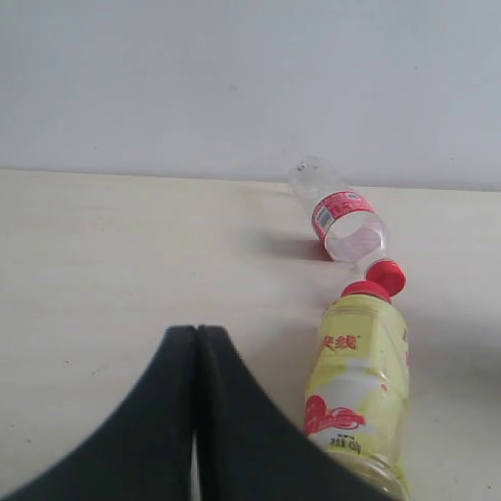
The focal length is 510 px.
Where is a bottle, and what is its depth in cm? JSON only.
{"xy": [356, 407], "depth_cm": 29.6}
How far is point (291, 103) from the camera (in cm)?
66.8
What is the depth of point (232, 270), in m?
0.511
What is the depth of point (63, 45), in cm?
59.5
